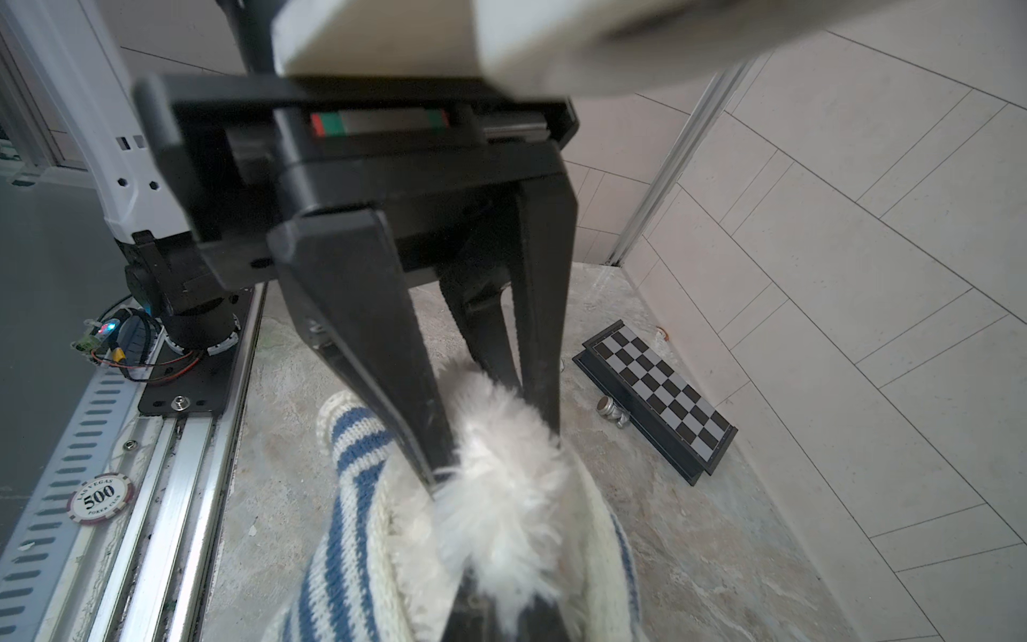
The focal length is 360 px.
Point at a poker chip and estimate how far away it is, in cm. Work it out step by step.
Location: (102, 496)
Opposite edges: (90, 481), (111, 517)
Size in pixels = √((111 − 90)² + (517 − 481)²) = 42 px
Real size ≈ 3.7 cm
Depth = focal length × real size / size in pixels = 360 × 3.7 / 42 = 31.7 cm
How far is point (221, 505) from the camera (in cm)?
34.5
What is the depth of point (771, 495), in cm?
57.4
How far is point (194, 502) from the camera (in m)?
0.34
